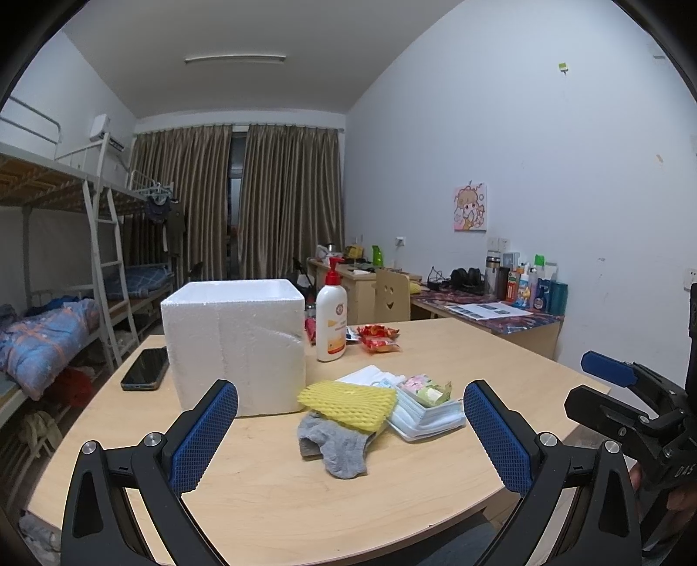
which one is more distant the spot at pixel (221,288) or the white foam box
Tell me briefly.

The spot at pixel (221,288), it's more distant.

Give the pixel coordinates of a phone.

(146,368)

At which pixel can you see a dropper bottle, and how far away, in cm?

I can't spot any dropper bottle.

